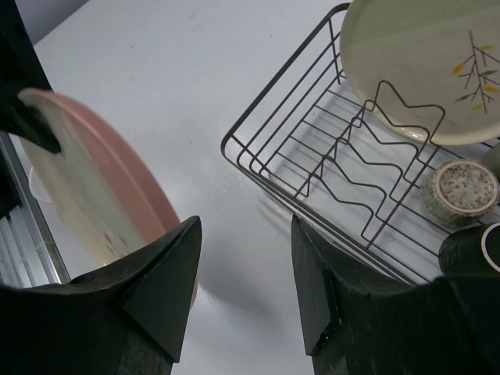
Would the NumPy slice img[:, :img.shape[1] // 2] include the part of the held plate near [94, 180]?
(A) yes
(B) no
(A)
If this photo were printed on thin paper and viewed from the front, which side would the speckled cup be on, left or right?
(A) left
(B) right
(B)
